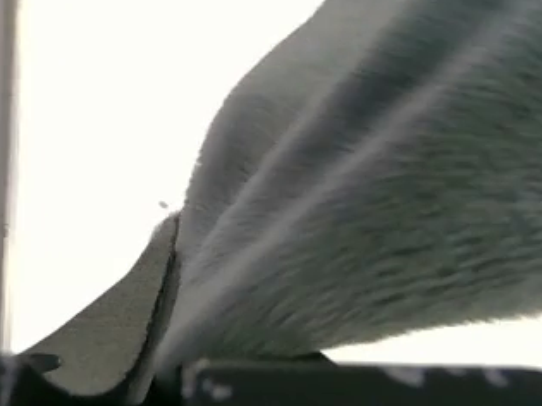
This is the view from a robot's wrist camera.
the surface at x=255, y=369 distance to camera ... 0.036 m
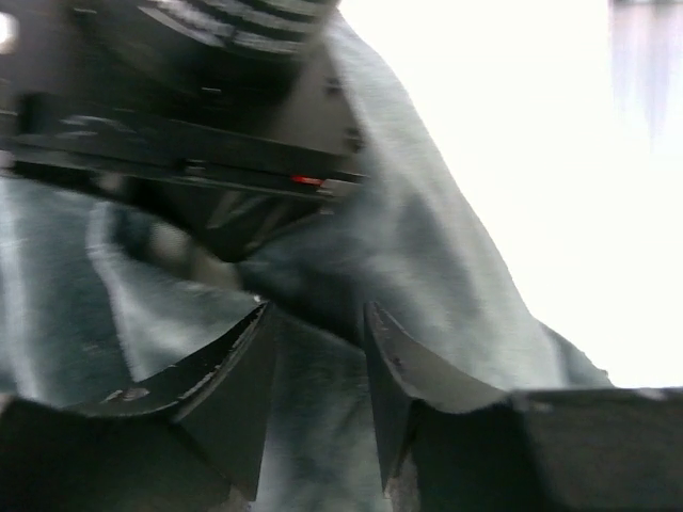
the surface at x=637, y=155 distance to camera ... 0.315 m
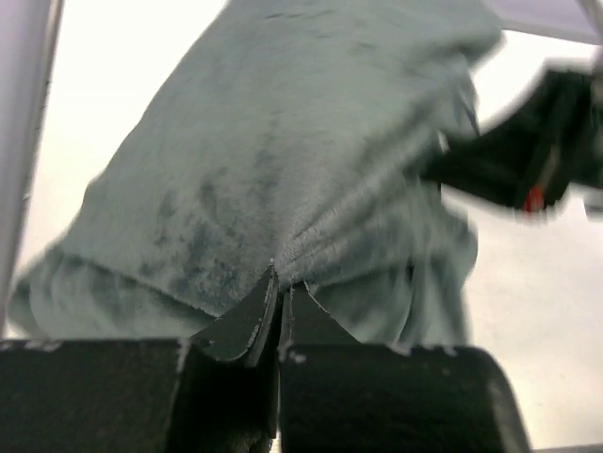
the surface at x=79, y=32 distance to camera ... 0.501 m
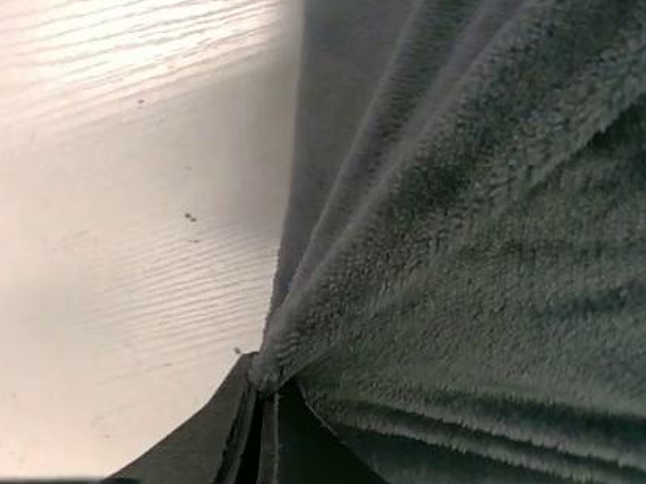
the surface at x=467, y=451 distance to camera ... 0.209 m
